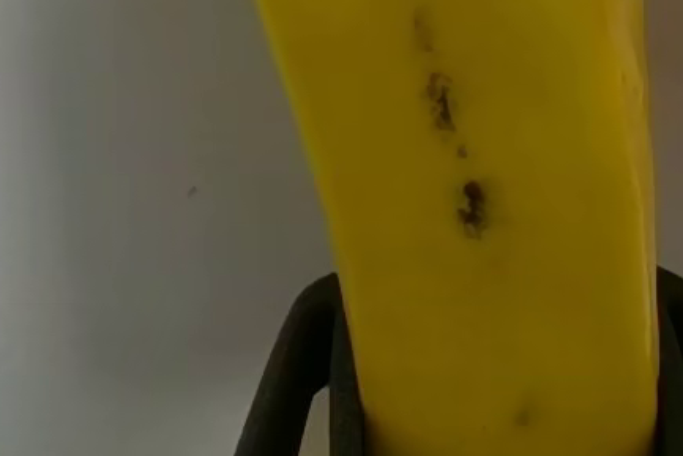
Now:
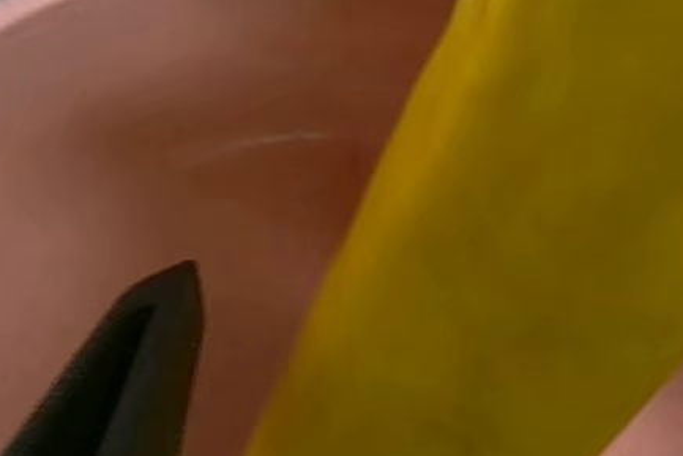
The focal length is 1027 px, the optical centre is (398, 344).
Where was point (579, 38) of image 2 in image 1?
moved
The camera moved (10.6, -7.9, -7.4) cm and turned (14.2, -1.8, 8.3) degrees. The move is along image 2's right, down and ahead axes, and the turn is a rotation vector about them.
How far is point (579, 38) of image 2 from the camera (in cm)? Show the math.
Match in image 1: it moved, so can't triangulate
Estimated depth ≈ 8.7 cm
